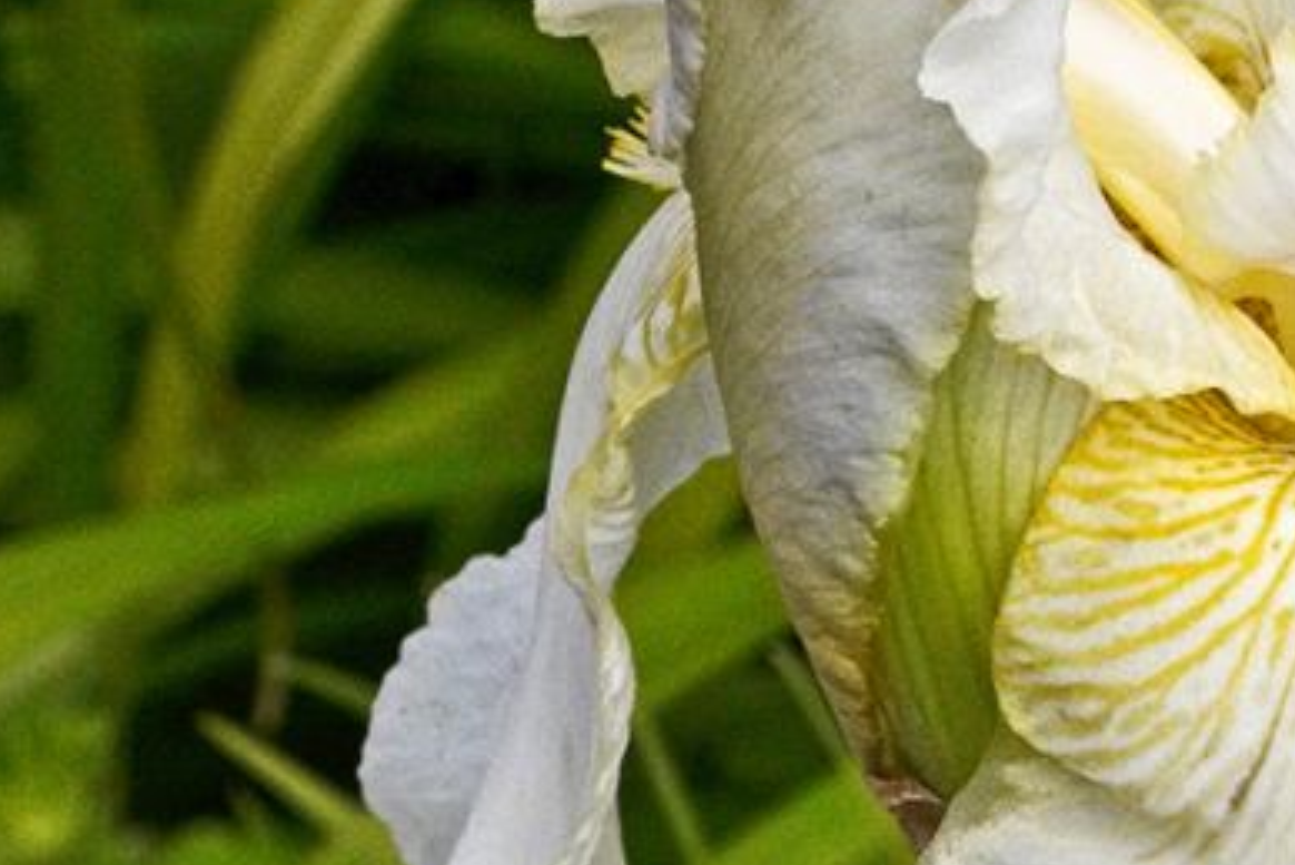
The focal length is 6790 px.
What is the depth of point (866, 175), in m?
0.347
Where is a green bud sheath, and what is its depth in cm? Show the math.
Position in the image: (962, 552)
Endpoints: (912, 776), (1009, 345)
Span in the image = √((1009 − 912)² + (776 − 345)²) = 442 px
Physical span ≈ 2.3 cm
Distance = focal length × physical span / span in the image = 6790 × 2.3 / 442 = 35.3 cm
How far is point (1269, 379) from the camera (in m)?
0.364
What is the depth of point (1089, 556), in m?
0.349
